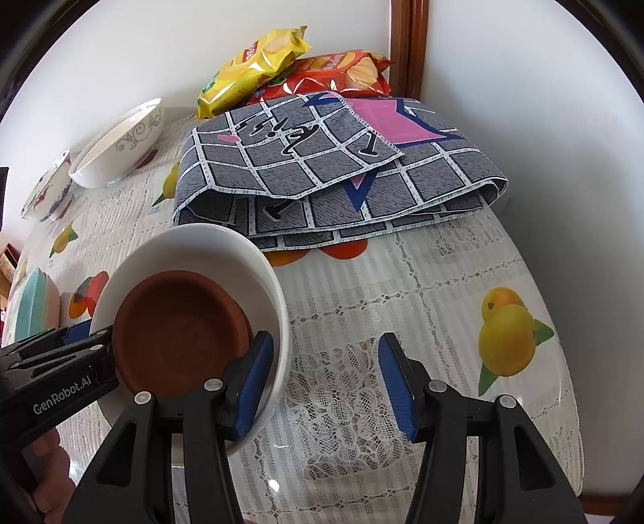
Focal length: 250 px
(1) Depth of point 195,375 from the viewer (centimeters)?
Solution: Looks like 10.3 cm.
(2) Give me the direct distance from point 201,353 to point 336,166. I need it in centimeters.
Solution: approx 15.6 cm
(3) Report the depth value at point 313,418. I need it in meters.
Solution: Around 0.123 m.
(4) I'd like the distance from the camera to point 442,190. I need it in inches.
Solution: Around 6.0 in.
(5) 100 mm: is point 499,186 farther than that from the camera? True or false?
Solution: true
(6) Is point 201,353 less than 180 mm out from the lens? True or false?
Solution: true
